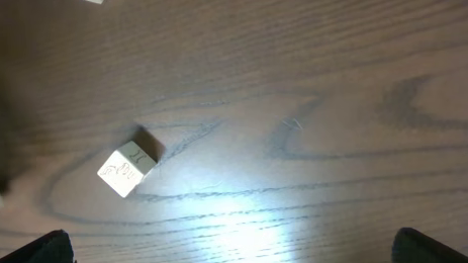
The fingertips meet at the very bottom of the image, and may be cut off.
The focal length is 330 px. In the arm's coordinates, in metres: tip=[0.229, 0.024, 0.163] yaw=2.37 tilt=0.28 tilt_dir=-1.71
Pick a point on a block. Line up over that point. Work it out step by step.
Block: at (127, 165)
Where the gripper would land: (265, 133)
Error right in the image ≈ -0.106 m
Error up in the image ≈ -0.024 m
Image right, in the arm's axes = (cos(yaw), sin(yaw)) = (cos(2.37), sin(2.37)) = (-0.717, 0.697)
Image up, in the arm's axes = (-sin(yaw), cos(yaw)) = (-0.697, -0.717)
Move = error right × image right + error up × image up = -0.106 × (-0.717, 0.697) + (-0.024) × (-0.697, -0.717) = (0.093, -0.057) m
New position = tip + move = (0.229, 0.024) + (0.093, -0.057) = (0.322, -0.033) m
Distance to move = √(0.093² + (-0.057)²) = 0.109 m
Already lined up (within 0.02 m)? 0.109 ≥ 0.02, so no
